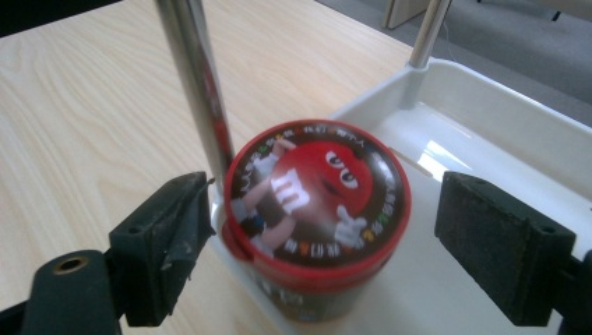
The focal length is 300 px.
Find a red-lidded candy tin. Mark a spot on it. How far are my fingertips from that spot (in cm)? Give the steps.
Where the fingertips would meet: at (319, 185), depth ≈ 11.2 cm
Red-lidded candy tin: at (317, 194), depth ≈ 10.3 cm
Forward = object depth - fingertip depth = 10.3 - 11.2 = -0.9 cm
Right of the fingertips ≈ -0.1 cm
Down from the fingertips ≈ 0.3 cm
Distance = √(forward² + right² + down²) = √((-0.9)² + (-0.1)² + 0.3²) = 1.0 cm
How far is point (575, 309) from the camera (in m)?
0.061
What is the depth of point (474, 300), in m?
0.165
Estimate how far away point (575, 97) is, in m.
1.408
